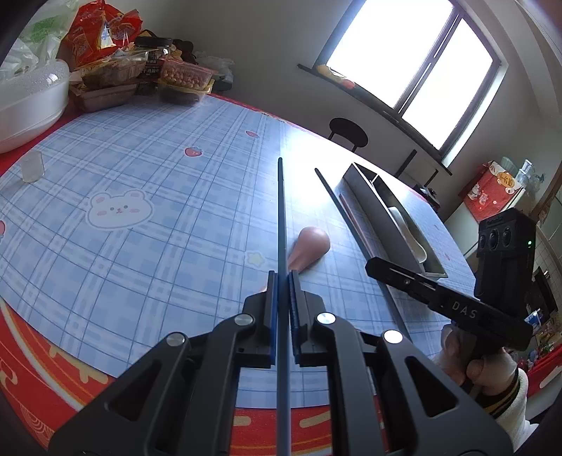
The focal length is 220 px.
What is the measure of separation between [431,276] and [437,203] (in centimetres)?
135.2

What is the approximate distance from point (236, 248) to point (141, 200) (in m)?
0.105

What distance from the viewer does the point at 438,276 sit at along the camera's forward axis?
25.2cm

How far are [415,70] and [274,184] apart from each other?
1.631 metres

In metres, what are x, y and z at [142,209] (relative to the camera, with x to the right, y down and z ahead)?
(-0.125, -0.014, 0.167)

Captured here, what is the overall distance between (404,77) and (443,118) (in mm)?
533

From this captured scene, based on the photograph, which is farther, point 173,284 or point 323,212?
point 323,212

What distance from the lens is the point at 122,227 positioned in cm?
14.5

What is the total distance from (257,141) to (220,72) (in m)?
0.768

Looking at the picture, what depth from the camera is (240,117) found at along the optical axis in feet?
1.429

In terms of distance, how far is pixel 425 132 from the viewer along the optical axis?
1.381 metres

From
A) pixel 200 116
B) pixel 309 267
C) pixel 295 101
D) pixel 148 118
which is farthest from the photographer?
pixel 295 101

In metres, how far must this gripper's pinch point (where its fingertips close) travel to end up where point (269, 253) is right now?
0.073

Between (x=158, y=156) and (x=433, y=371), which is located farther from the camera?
(x=158, y=156)

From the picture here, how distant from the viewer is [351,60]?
1.051m

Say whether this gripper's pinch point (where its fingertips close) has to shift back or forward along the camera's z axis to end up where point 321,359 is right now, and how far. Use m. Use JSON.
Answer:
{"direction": "back", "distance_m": 0.064}

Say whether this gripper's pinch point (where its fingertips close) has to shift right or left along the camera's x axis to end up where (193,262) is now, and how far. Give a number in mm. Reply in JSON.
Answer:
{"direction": "left", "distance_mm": 68}

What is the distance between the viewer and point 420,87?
110.5 centimetres

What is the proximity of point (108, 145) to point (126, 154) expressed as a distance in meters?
0.039

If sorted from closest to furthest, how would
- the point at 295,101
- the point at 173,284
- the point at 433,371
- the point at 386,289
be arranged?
the point at 433,371 < the point at 173,284 < the point at 386,289 < the point at 295,101

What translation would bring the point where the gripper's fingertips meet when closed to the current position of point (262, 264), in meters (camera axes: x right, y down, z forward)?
(-0.016, 0.000, 0.059)

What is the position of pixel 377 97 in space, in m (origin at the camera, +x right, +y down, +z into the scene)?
(0.672, -0.895, 1.214)

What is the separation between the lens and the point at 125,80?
0.233m

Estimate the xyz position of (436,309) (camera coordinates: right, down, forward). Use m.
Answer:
(0.109, 0.059, 0.114)

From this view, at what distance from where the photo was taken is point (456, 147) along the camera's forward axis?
4.439 feet

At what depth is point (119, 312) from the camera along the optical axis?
0.340 feet

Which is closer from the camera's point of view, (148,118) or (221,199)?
(221,199)
